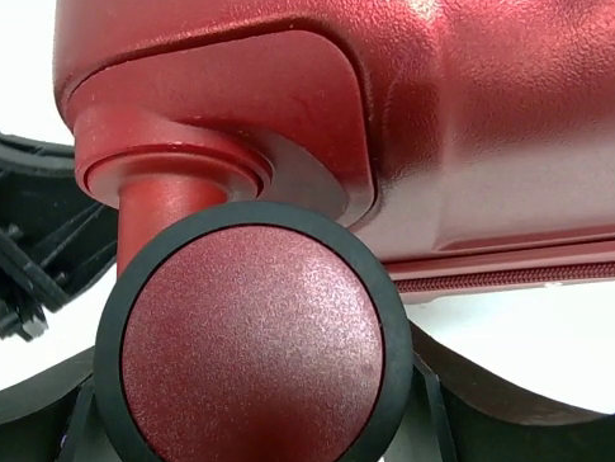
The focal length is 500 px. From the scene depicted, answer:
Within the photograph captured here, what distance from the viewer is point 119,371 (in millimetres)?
81

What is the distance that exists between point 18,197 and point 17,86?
288 millimetres

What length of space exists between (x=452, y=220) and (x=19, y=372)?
0.35 meters

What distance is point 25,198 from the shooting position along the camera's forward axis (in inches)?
7.76

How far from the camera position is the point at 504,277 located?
0.523 ft

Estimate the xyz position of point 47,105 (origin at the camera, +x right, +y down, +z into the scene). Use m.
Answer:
(-0.216, -0.104, 0.410)

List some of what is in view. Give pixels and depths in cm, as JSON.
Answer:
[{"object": "wheel", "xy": [252, 363], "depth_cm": 8.4}]

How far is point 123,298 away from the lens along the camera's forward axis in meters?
0.09

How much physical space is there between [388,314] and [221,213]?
3.5 cm

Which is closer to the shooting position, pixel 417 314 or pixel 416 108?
pixel 416 108

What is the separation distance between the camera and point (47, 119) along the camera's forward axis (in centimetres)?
40.7

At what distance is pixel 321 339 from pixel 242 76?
0.05 m

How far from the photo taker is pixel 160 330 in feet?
0.28

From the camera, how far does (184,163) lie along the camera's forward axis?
0.11 m

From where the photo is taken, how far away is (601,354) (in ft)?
0.92

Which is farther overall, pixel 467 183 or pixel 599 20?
pixel 467 183

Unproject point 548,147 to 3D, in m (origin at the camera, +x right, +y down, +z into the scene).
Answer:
(0.053, -0.018, 0.111)

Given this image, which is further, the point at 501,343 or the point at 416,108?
the point at 501,343
